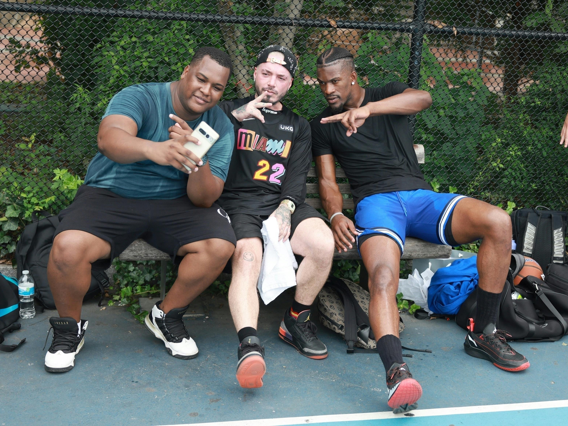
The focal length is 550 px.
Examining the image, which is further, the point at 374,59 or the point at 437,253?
the point at 374,59

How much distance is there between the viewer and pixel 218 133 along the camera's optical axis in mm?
3166

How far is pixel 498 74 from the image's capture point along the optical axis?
499 centimetres

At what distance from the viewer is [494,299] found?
3.22 metres

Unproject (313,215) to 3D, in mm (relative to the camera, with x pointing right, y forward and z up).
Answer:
(177, 3348, -14)

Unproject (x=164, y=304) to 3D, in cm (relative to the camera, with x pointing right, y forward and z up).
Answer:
(-68, 314, -52)

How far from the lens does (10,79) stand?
432 centimetres

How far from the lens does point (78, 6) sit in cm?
364

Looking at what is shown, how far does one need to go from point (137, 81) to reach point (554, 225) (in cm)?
333

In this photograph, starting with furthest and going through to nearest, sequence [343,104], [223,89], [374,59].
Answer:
[374,59], [343,104], [223,89]

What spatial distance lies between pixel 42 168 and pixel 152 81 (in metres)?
1.06

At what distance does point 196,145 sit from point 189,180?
55cm

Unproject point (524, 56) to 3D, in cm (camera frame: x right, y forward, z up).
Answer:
(218, 502, 142)

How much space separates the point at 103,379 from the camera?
2827mm

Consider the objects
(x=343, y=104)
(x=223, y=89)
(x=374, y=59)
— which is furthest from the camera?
(x=374, y=59)

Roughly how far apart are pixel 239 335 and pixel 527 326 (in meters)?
1.84

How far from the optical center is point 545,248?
4177mm

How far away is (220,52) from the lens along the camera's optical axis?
3.09m

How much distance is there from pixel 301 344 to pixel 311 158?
4.32ft

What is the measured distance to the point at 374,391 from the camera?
9.39 ft

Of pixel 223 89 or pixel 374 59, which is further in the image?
pixel 374 59

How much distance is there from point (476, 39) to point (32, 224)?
396 cm

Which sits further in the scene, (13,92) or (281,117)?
(13,92)
